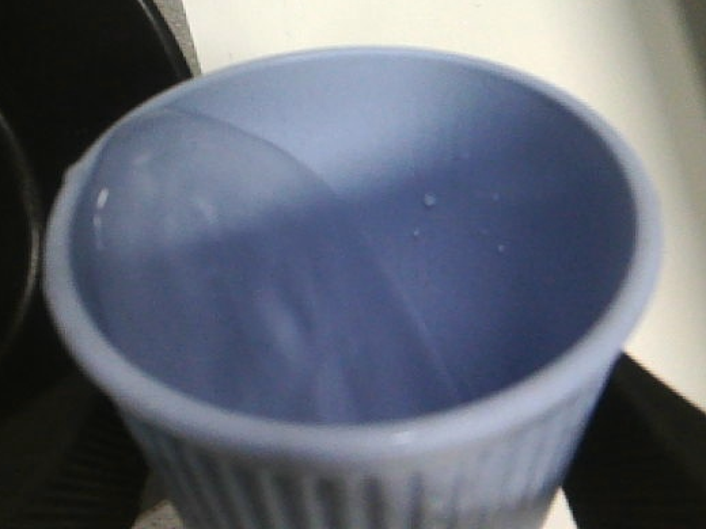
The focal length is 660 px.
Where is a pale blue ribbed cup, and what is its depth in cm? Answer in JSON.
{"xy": [503, 209], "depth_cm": 12.1}
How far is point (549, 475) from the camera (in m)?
0.09
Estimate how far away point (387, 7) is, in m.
0.38
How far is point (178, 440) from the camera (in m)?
0.07
